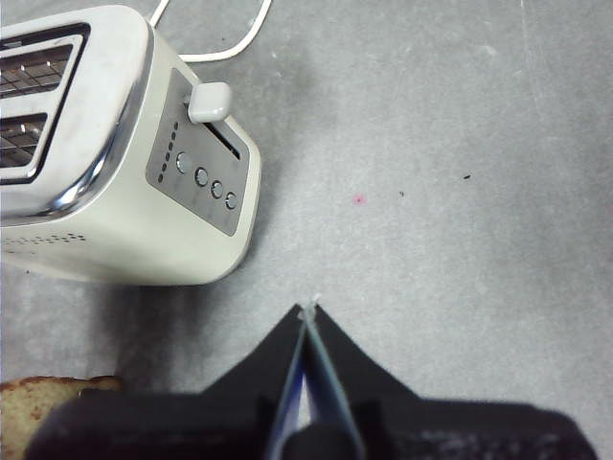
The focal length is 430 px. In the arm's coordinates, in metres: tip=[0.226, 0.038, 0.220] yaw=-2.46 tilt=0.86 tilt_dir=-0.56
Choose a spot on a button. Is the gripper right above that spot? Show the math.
Button: at (201, 176)
Spot straight below the gripper: (411, 379)
Gap right in the picture ≈ -0.118 m
Gap up in the picture ≈ 0.126 m
Picture right, in the arm's axes = (cos(yaw), sin(yaw)) = (cos(-2.46), sin(-2.46)) = (-0.777, -0.630)
Picture up, in the arm's axes = (-sin(yaw), cos(yaw)) = (0.630, -0.777)
Move = gap right × picture right + gap up × picture up = -0.118 × (-0.777, -0.630) + 0.126 × (0.630, -0.777) = (0.171, -0.024) m
Goal = tip + move = (0.226, 0.038) + (0.171, -0.024) = (0.397, 0.014) m
Length of the move = √(0.171² + (-0.024)²) = 0.173 m
Lined up (within 0.02 m)? 0.173 ≥ 0.02, so no
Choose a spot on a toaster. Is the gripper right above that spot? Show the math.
Toaster: at (130, 170)
Spot straight below the gripper: (411, 379)
Gap right in the picture ≈ -0.124 m
Gap up in the picture ≈ 0.099 m
Picture right, in the arm's axes = (cos(yaw), sin(yaw)) = (cos(-2.46), sin(-2.46)) = (-0.777, -0.630)
Picture up, in the arm's axes = (-sin(yaw), cos(yaw)) = (0.630, -0.777)
Move = gap right × picture right + gap up × picture up = -0.124 × (-0.777, -0.630) + 0.099 × (0.630, -0.777) = (0.159, 0.001) m
Goal = tip + move = (0.226, 0.038) + (0.159, 0.001) = (0.385, 0.039) m
Length of the move = √(0.159² + 0.001²) = 0.159 m
Lined up (within 0.02 m)? 0.159 ≥ 0.02, so no
